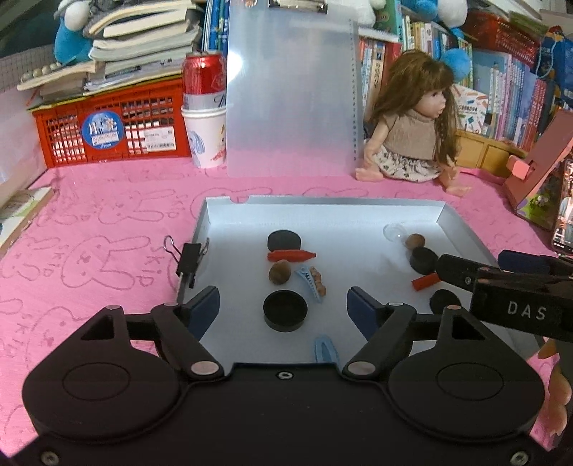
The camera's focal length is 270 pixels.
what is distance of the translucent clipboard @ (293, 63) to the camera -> I'd say 0.375 meters.
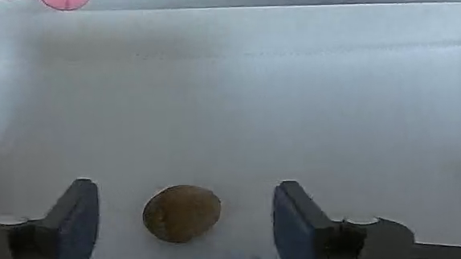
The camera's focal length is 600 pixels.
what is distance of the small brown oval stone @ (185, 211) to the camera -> I'd say 0.184 meters.
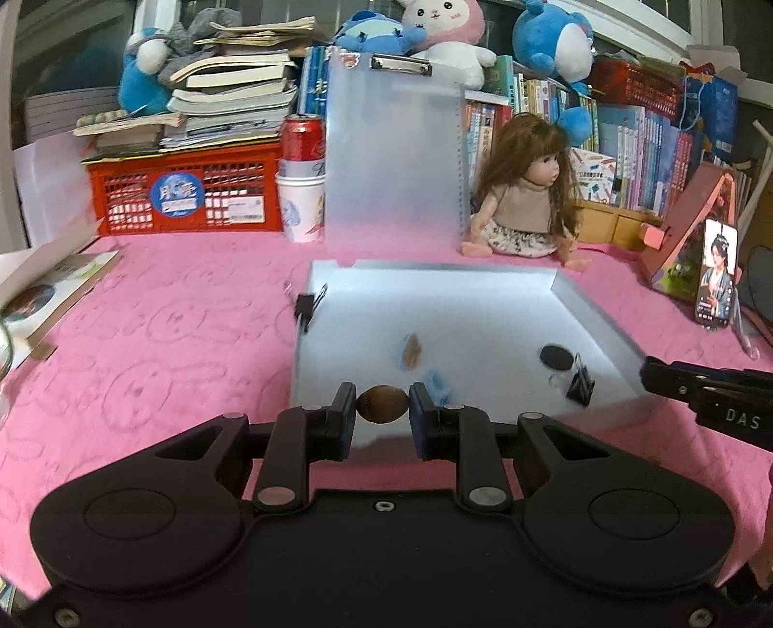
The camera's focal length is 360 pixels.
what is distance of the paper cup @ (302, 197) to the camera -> I'd say 0.486 meters.
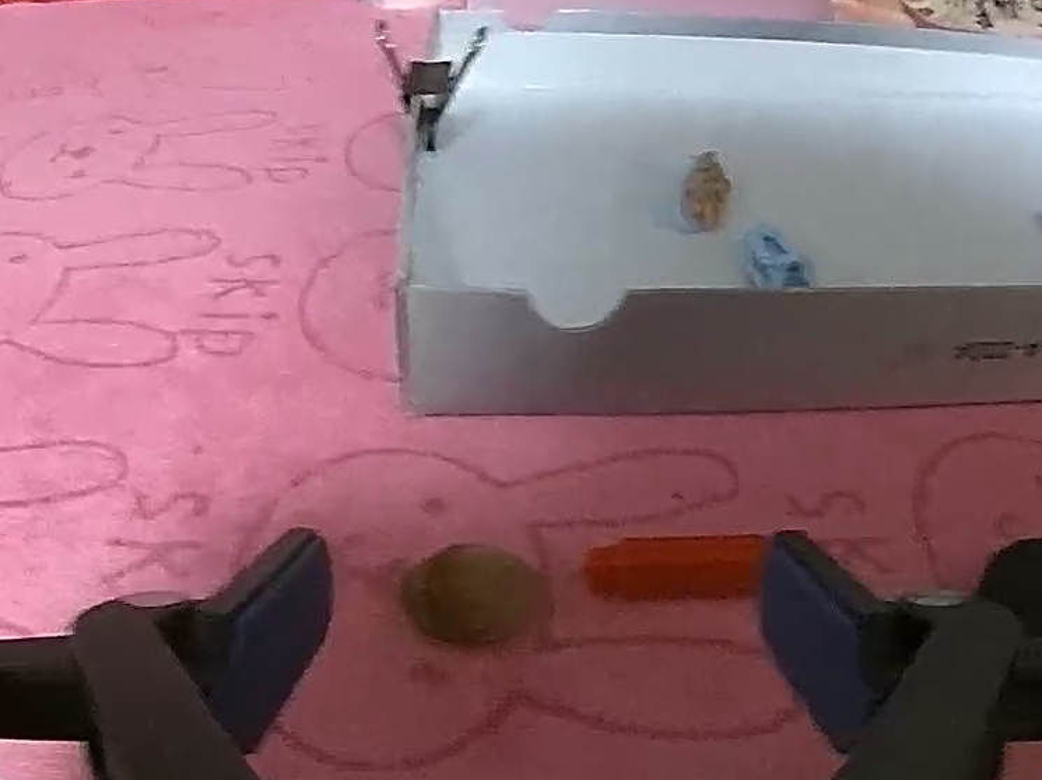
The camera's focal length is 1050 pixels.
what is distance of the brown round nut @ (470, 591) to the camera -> I'd say 0.182 meters.
